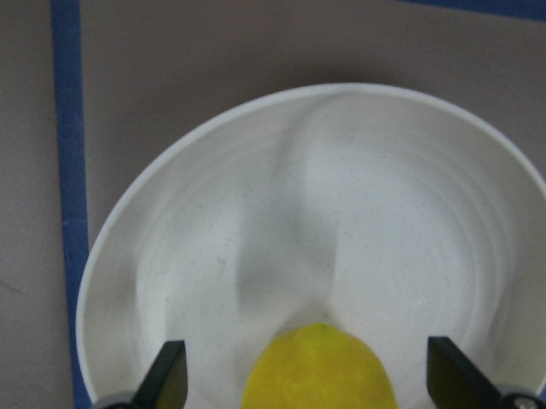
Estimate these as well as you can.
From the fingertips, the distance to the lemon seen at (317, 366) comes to 2.2 cm.
